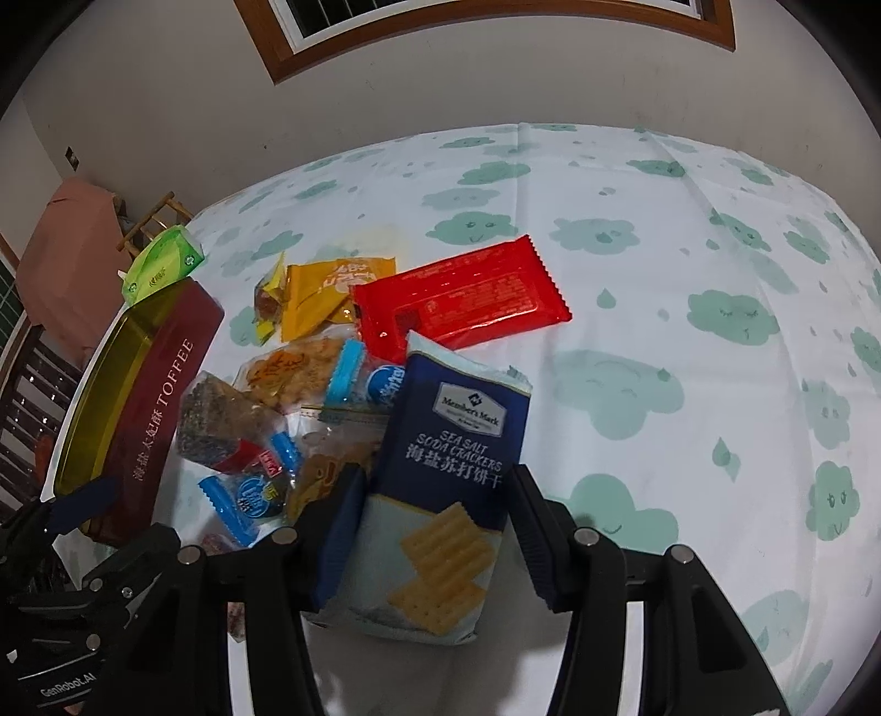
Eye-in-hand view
Prompt: If this image loads line by line from the bottom up, which of the navy soda cracker pack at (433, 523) or the red packet at (494, 292) appears on screen first?
a: the navy soda cracker pack
b: the red packet
Response: a

Prompt: If depth keying removed only the more distant of the red packet at (494, 292) and the navy soda cracker pack, would the navy soda cracker pack disappear from the picture?
a: yes
b: no
Response: b

Prompt: Compared with the navy soda cracker pack, does the red packet at (494, 292) have more room between it and the photo's bottom edge?
a: yes
b: no
Response: a

